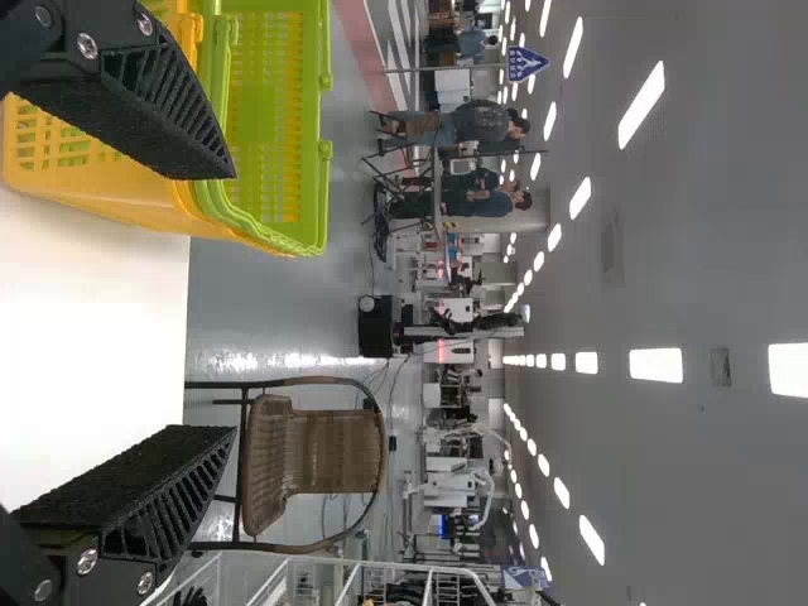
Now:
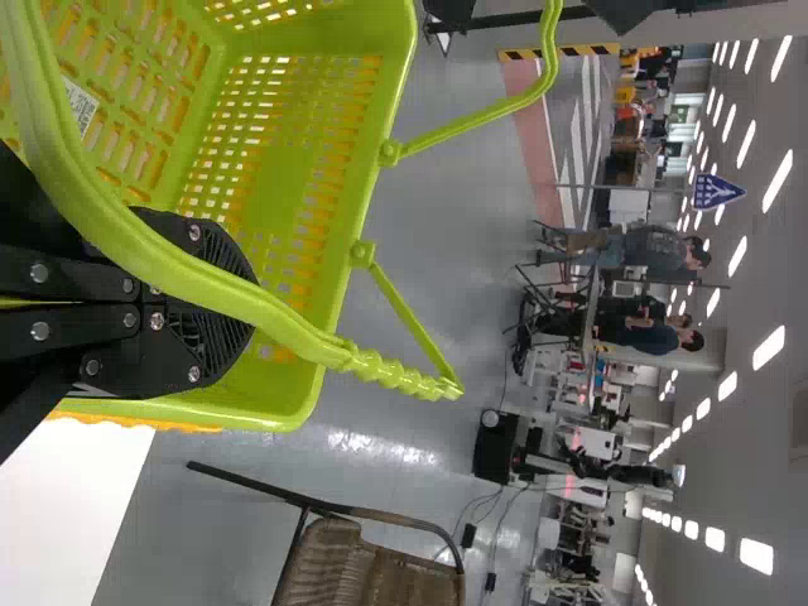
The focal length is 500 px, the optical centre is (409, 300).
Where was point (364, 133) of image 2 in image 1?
[306, 70]
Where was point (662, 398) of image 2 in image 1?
[506, 260]
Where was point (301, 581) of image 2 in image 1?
[257, 446]
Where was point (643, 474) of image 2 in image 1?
[499, 319]
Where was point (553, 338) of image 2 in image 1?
[407, 222]
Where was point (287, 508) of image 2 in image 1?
[215, 409]
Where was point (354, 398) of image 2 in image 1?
[248, 304]
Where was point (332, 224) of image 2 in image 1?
[301, 133]
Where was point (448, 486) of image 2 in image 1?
[343, 371]
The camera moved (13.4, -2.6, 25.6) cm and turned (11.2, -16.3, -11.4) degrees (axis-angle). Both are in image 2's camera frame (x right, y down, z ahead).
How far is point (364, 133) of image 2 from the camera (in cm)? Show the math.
In image 1: (306, 70)
Lens distortion: small
Without the rotation = (306, 70) rotated by (-11.2, 16.3, 11.4) degrees = (486, 180)
Disparity in x = 486 − 364 = 122 px
Pixels from centre = 486 − 409 = 77 px
Depth = (focal length × move right − pixels from centre × move ahead) / disparity = (500 × 13.4 − 77 × 25.6) / 122 = (6700 − 1971.2) / 122 = 4728.8 / 122 = 38.8 cm
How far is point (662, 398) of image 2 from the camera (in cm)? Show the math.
In image 1: (506, 260)
Lens distortion: small
Without the rotation = (506, 260) rotated by (-11.2, 16.3, 11.4) degrees = (664, 397)
Disparity in x = 664 − 662 = 2 px, too small to triangulate
Depth by eye ≈ 797.4 cm
